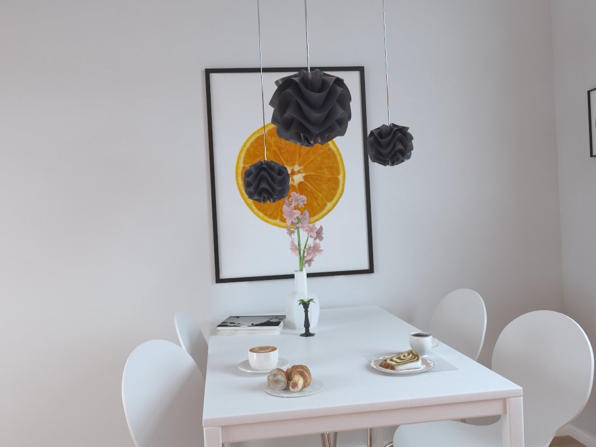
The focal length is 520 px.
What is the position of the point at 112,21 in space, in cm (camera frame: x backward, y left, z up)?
(-248, 82, 95)

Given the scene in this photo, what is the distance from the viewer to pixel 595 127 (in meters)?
2.47

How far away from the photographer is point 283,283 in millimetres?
2584

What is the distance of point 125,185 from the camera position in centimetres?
249

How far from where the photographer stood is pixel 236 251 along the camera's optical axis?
2.55 meters

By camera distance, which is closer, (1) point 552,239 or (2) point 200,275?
(2) point 200,275

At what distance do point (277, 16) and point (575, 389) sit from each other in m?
2.05

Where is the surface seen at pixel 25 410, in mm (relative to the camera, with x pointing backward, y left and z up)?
(-2437, 1215, -909)

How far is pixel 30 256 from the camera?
2.44 metres

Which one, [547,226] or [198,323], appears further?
[547,226]

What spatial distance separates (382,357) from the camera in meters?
1.65

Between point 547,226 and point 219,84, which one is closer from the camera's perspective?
point 219,84

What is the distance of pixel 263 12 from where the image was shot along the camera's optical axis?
2570 millimetres

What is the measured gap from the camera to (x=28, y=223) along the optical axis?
2.44 meters

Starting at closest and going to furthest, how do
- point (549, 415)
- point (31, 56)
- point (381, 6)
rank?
point (549, 415)
point (31, 56)
point (381, 6)

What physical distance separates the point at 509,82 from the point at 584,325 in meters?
1.31

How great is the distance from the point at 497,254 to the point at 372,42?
4.22 feet

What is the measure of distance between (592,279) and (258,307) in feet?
5.45

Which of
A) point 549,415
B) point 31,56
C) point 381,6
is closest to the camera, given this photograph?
point 549,415

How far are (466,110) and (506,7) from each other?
23.4 inches

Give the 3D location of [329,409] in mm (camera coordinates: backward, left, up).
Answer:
(-1292, -117, -480)

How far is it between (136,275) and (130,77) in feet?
3.13

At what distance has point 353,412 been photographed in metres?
1.30
